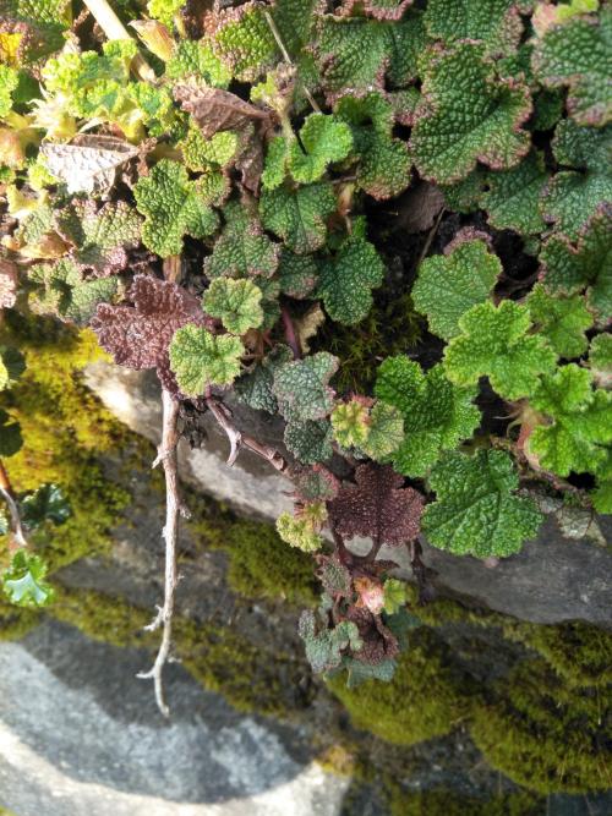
Find the distance between the hanging root at (169, 547) and the camera.
A: 0.373 meters
B: 0.576 meters
A: 0.373 meters
For this image, determine the depth of the green crinkled leaf at (468, 115).
A: 0.217 meters
B: 0.094 meters
C: 0.143 meters
D: 0.329 meters
D: 0.329 meters
How far from the camera would you say the reddish leaf cluster at (147, 326) is?
A: 0.529 meters
B: 0.219 meters
C: 0.341 meters
C: 0.341 meters
Compute the norm of the vector from the dead leaf at (88, 162) to the hanging root at (169, 547).
A: 0.127 meters
B: 0.059 meters
C: 0.087 meters
A: 0.127 meters
At what distance from the camera does the dead leaf at (88, 162) appear?
A: 0.345 meters
B: 0.567 meters
C: 1.530 meters
D: 0.931 meters
A: 0.345 meters
Quick check: how far is the green crinkled leaf at (468, 115) from point (123, 328)?
A: 0.064 meters
B: 0.121 meters
C: 0.034 meters
D: 0.229 meters
B: 0.121 meters
What's the z-distance of point (570, 460) from the camera?
A: 0.172 meters
B: 0.319 meters
B: 0.319 meters
Checking: how far is point (123, 328) from my camera right now?
A: 0.744 meters
B: 0.341 meters
B: 0.341 meters
